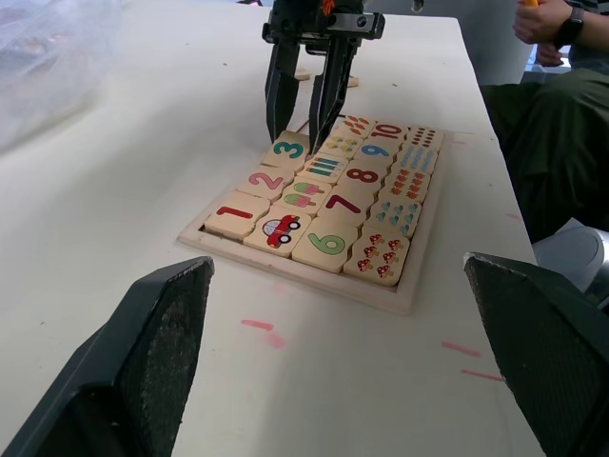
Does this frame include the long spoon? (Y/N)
N

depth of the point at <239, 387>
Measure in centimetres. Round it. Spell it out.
fifteen centimetres

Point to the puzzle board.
<326, 242>

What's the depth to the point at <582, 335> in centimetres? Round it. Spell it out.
six centimetres

